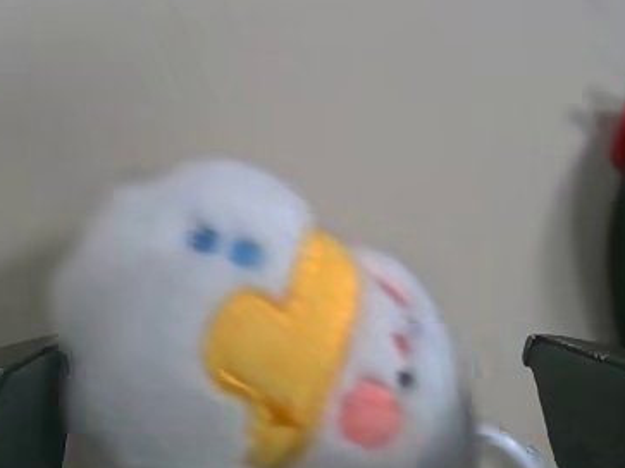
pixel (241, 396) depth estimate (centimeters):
8
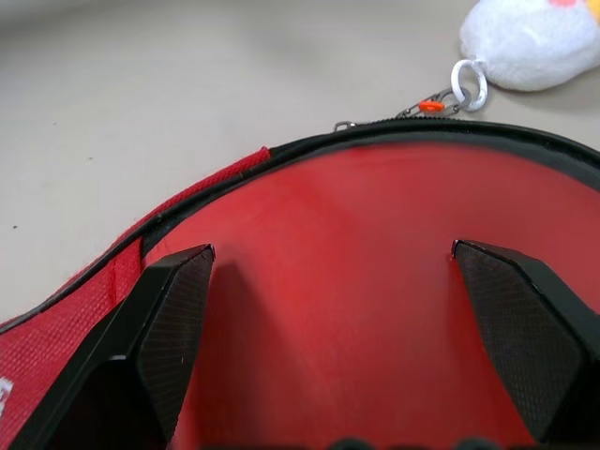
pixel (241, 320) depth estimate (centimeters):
10
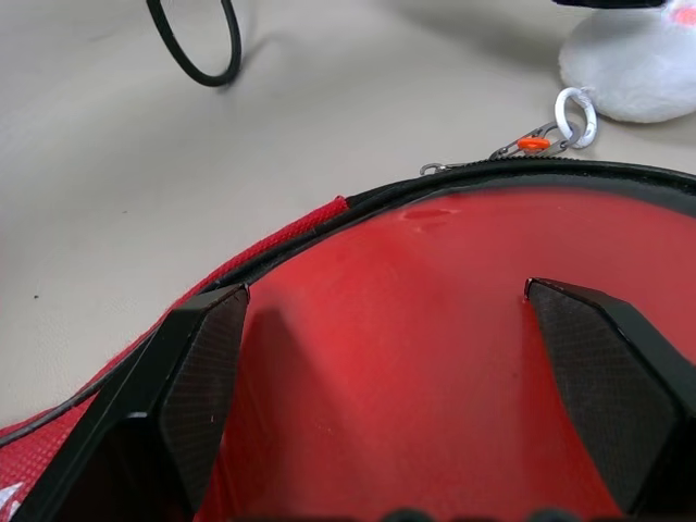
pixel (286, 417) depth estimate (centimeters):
9
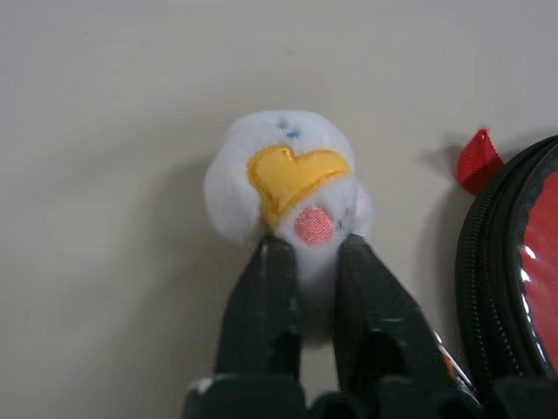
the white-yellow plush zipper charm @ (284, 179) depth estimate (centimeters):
9
